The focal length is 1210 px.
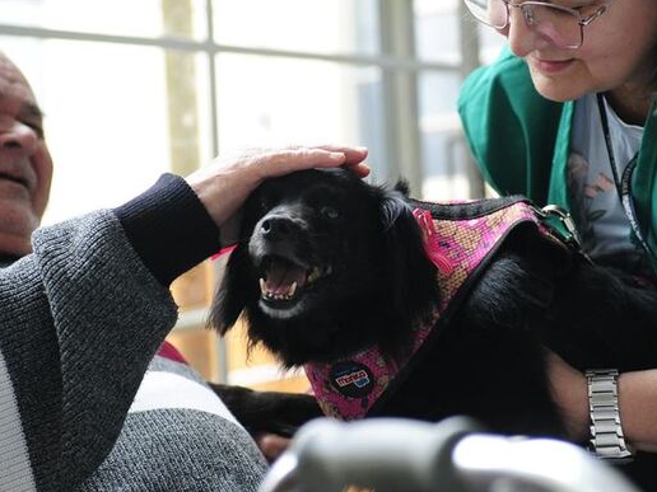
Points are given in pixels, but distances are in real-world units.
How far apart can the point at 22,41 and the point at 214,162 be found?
1.26 meters

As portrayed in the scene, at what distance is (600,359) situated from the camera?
1311 millimetres

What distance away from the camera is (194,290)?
251 centimetres

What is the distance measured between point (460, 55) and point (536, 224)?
1.76 m

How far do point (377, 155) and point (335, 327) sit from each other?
1669 millimetres

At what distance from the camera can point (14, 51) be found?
2.36 m

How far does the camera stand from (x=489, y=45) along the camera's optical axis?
3278mm

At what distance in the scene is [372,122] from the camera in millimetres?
2969

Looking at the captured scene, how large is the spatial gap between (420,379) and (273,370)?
0.68m

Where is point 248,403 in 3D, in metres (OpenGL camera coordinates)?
(-0.11, -0.21, -1.63)

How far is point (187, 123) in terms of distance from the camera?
8.52ft

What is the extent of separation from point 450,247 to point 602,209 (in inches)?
8.8

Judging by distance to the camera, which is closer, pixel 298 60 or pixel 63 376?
pixel 63 376

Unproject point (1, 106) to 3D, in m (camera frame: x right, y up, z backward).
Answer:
(-0.43, 0.19, -1.61)

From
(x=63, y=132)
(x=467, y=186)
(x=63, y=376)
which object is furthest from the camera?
(x=467, y=186)

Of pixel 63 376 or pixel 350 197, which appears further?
pixel 350 197

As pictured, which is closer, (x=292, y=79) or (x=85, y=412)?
(x=85, y=412)

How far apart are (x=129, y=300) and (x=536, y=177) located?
589 mm

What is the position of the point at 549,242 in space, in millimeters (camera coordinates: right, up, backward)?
(236, 4, -1286)

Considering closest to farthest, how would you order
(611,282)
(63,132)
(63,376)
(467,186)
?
(63,376)
(611,282)
(63,132)
(467,186)

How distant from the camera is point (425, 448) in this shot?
0.52 m

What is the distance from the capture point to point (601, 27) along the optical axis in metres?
1.19

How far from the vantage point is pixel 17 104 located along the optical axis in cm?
163
